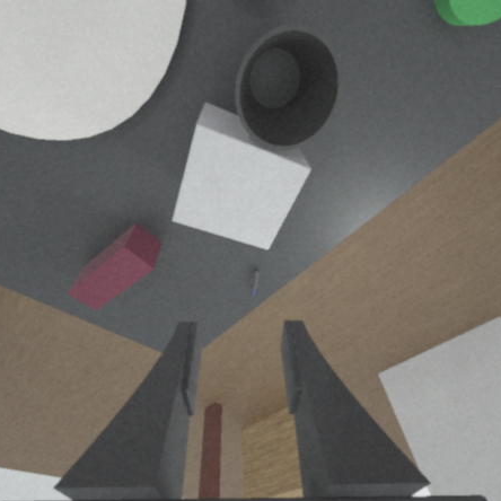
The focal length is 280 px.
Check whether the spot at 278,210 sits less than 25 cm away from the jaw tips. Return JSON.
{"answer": true}

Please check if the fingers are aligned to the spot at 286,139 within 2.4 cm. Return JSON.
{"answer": false}

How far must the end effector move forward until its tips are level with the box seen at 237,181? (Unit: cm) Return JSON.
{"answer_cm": 14.5}

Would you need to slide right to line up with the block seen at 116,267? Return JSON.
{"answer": false}

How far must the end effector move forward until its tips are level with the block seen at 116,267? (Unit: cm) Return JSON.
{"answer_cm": 17.4}

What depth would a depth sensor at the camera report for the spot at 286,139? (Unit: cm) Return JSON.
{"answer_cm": 21.2}

